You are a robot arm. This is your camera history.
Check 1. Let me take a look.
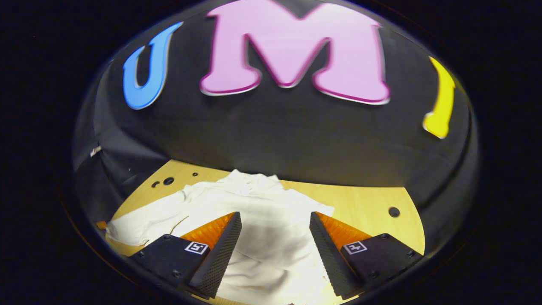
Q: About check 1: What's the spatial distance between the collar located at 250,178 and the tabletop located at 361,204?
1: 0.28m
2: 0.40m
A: 2
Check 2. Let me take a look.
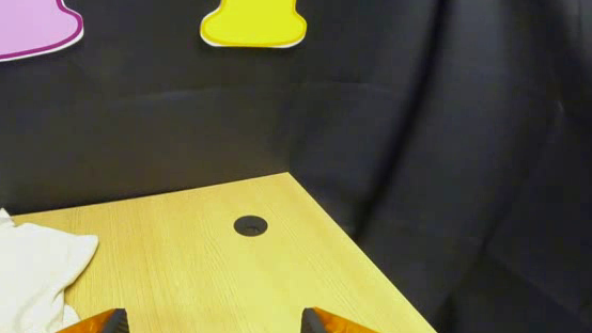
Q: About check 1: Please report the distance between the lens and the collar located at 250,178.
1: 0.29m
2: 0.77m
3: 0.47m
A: 3
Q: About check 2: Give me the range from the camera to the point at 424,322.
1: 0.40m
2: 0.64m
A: 1
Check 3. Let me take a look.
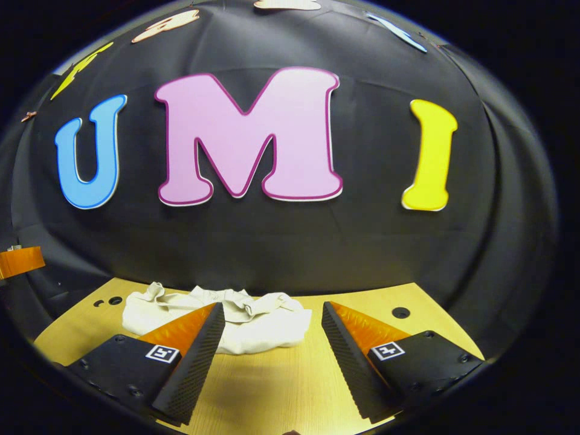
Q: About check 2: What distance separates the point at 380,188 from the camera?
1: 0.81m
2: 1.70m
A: 1
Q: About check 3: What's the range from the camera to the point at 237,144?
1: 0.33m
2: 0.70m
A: 1
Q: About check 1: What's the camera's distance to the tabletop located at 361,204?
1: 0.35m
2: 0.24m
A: 1
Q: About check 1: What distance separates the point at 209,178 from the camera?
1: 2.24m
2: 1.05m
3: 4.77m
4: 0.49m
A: 4
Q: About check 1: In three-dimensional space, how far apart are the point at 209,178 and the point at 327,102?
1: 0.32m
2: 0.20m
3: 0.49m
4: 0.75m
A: 3
